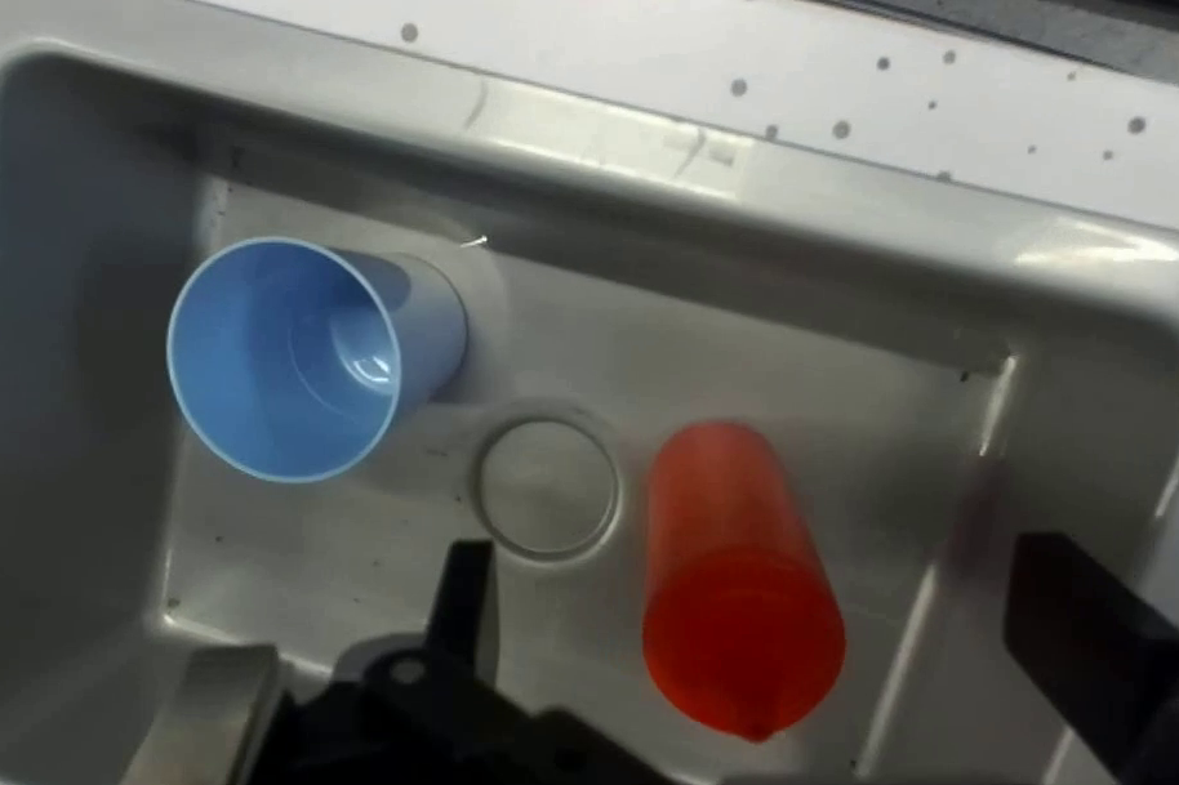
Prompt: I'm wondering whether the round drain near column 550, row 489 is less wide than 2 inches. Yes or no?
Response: yes

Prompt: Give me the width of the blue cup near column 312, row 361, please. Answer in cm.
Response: Something like 5.8 centimeters.

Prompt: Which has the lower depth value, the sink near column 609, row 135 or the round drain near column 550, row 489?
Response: I'd say the sink.

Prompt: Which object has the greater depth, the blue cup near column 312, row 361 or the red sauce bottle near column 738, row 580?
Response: That's the blue cup.

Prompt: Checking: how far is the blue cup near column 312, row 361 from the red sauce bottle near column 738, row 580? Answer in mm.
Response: The distance is about 125 millimeters.

